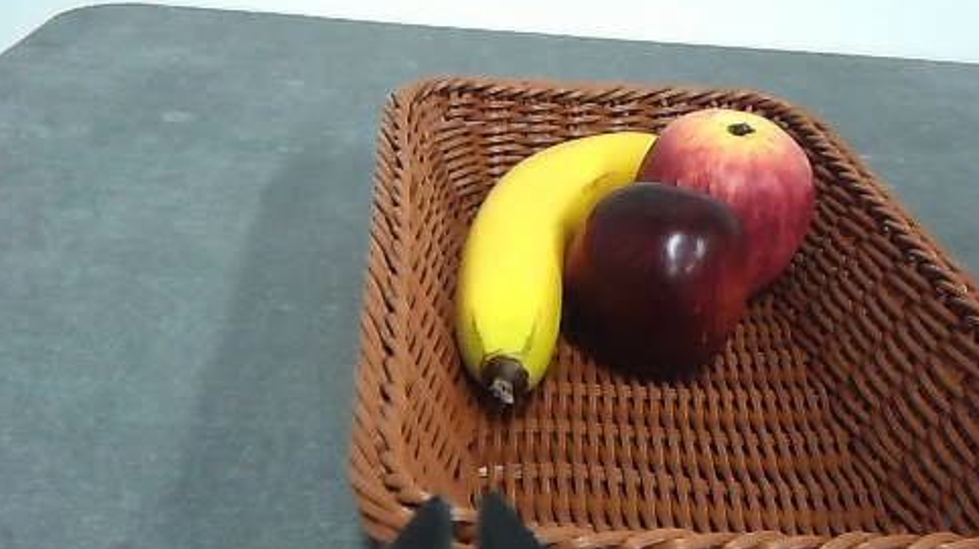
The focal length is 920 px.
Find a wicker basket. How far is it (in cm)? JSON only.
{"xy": [939, 404], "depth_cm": 28.1}
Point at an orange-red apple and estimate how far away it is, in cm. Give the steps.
Position in the image: (740, 179)
Edge pixels: (679, 117), (796, 249)
Apparent size = sqrt((796 - 679)**2 + (249 - 117)**2) = 176 px
True size ~ 6.9 cm
Distance = focal length * true size / apparent size = 920 * 6.9 / 176 = 36.1 cm
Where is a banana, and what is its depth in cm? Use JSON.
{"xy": [519, 250], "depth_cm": 32.5}
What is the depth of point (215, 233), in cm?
41.8
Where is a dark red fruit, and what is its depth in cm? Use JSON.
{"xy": [657, 274], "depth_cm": 30.4}
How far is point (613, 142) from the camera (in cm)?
40.5
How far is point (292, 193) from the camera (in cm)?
45.7
